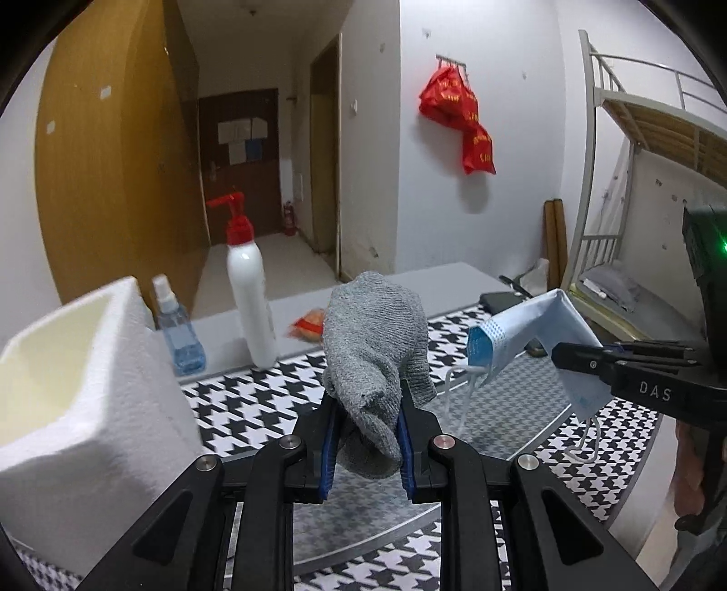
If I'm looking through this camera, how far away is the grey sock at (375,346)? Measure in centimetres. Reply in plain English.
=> The z-distance from the camera to the grey sock at (375,346) is 10.3 cm.
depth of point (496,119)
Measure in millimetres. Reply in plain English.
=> Point (496,119) is at a depth of 1201 mm.
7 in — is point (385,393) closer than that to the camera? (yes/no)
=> yes
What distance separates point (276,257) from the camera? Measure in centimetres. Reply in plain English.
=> Relative to the camera, point (276,257) sits at a depth of 278.9 cm.
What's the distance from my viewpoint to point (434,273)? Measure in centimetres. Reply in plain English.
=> The distance between the lens and point (434,273) is 55.6 cm.
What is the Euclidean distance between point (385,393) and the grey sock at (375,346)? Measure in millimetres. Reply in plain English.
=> Taking depth into account, point (385,393) and the grey sock at (375,346) are 21 mm apart.
